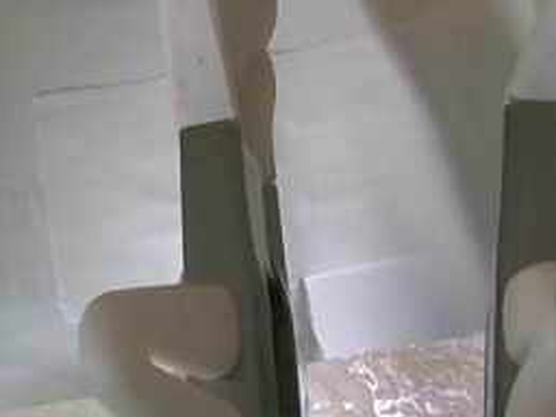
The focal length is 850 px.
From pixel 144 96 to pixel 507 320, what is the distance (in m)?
0.13

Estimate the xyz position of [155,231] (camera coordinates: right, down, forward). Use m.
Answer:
(-0.027, 0.005, 0.196)

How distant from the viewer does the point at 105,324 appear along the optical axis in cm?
7.8

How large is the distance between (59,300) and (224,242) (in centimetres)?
12.7

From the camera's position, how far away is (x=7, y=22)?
0.20 metres

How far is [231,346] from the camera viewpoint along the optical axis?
3.21 inches

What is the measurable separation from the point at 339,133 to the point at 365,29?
0.074 feet

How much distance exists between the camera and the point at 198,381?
0.263 feet

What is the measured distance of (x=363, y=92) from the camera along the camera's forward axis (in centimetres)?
18.1

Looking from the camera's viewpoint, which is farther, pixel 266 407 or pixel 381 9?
pixel 381 9

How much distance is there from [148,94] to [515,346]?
134mm

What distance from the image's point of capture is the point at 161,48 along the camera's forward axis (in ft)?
0.64

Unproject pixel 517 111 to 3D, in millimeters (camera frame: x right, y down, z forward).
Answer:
(25, -10, 85)

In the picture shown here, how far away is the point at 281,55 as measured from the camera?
0.19 m

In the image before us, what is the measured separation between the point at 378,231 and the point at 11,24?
0.314 ft

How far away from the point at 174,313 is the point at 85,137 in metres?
0.13

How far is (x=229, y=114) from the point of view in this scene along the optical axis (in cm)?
9.2

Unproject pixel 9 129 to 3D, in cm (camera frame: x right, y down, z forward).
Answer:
(-6.1, -1.8, 20.5)

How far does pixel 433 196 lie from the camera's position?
0.18 meters
